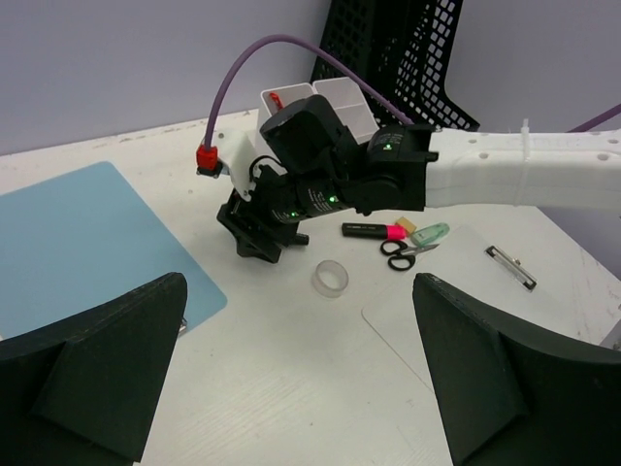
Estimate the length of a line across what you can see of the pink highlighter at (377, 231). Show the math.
Physical size ≈ 10.9 cm
Edge pixels: (341, 230), (405, 233)
Apparent size = sqrt((405 - 341)^2 + (233 - 230)^2) = 64 px
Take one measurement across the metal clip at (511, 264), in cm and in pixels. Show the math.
Physical size ≈ 9.9 cm
Edge pixels: (489, 245), (535, 285)
Apparent size = sqrt((535 - 489)^2 + (285 - 245)^2) = 61 px
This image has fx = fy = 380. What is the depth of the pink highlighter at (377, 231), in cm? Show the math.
Depth = focal length * physical size / apparent size = 380 * 10.9 / 64 = 64.7 cm
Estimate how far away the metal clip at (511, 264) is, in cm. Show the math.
Depth = focal length * physical size / apparent size = 380 * 9.9 / 61 = 61.7 cm
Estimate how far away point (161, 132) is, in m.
0.65
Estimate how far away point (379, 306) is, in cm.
54.4
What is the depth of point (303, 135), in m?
0.35
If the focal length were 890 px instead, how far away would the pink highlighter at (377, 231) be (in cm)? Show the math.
Depth = focal length * physical size / apparent size = 890 * 10.9 / 64 = 151.6 cm
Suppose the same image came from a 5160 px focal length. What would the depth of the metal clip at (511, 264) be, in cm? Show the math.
Depth = focal length * physical size / apparent size = 5160 * 9.9 / 61 = 837.4 cm
